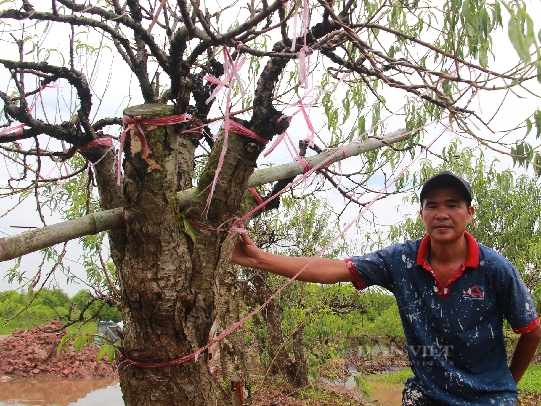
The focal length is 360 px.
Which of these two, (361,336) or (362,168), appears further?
(361,336)

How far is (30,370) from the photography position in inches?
235

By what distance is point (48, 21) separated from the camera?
1.83 metres

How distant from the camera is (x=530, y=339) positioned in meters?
1.40

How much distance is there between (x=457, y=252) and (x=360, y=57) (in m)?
0.90

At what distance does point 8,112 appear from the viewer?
4.12 ft

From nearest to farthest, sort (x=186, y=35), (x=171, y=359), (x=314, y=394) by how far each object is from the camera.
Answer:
(x=186, y=35)
(x=171, y=359)
(x=314, y=394)

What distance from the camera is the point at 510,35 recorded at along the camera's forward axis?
18.7 inches

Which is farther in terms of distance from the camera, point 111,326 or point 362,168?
point 362,168

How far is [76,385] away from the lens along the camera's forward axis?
570 cm

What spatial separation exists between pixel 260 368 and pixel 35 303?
14.7 ft

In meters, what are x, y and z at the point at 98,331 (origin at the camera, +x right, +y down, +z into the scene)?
(-1.74, 1.30, 3.62)

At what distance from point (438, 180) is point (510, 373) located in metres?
0.79

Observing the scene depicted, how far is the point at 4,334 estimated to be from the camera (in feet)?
18.3

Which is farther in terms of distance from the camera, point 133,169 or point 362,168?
point 362,168

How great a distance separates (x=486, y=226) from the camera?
862 cm

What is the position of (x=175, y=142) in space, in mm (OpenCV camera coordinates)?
(-305, -196, 1153)

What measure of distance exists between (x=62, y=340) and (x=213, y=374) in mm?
567

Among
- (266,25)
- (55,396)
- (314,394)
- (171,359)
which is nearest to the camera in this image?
(171,359)

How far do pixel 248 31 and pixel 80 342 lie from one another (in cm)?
114

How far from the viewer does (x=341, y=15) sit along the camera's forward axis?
1.14 m

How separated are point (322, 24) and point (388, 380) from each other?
267 inches

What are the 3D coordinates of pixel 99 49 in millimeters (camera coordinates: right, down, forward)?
(-1052, -945, 2206)
